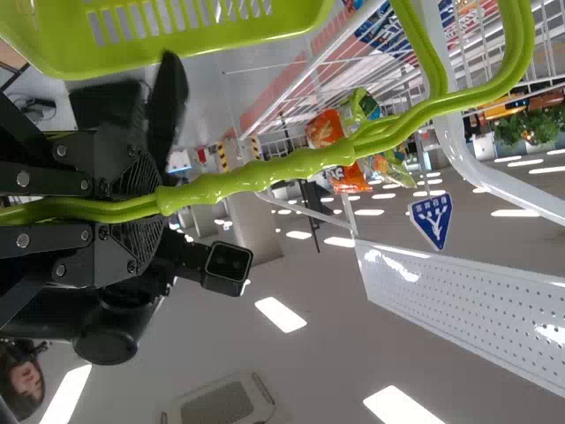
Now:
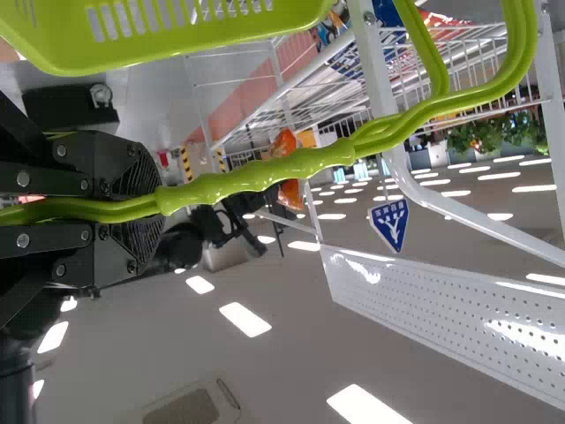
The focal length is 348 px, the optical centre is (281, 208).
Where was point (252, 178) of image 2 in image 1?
moved
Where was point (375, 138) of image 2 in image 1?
moved
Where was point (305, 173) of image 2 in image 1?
moved
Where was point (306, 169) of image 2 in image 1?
moved
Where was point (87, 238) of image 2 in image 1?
on the gripper
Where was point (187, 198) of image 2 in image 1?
moved
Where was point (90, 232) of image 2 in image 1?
on the gripper
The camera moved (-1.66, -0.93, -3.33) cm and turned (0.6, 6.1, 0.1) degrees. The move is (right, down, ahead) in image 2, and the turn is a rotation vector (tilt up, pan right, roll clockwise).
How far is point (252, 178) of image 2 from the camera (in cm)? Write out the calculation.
Same point in image 1: it moved, so can't triangulate
Depth by eye ≈ 15.4 cm
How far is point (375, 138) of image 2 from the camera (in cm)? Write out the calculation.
Same point in image 1: it moved, so can't triangulate
Depth by eye ≈ 16.6 cm
